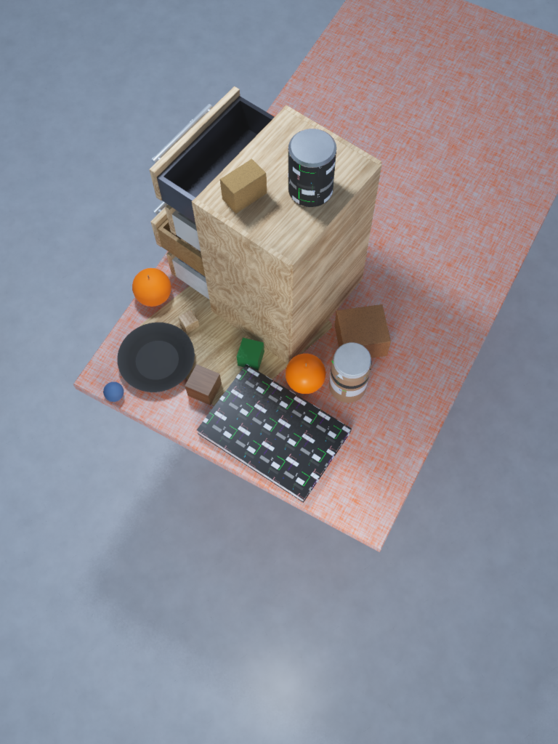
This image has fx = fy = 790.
> Given the can at (311, 167) and the cube at (203, 384), return the one farther from the camera.
the cube
> Of the point at (144, 429) and the block at (251, 353), which lies nearer to the camera?
the block at (251, 353)
> How far is the point at (405, 243) from where the picture was taken? Give it in m.
approx. 1.71m
> Let me know the depth of the point at (162, 279). Give it in m.
approx. 1.60m
> Q: distance between the block at (251, 353) and the can at (311, 167)? Give it in m.
approx. 0.46m
> What distance is the point at (477, 631) from the camera at? Give it in m.
approx. 2.02m
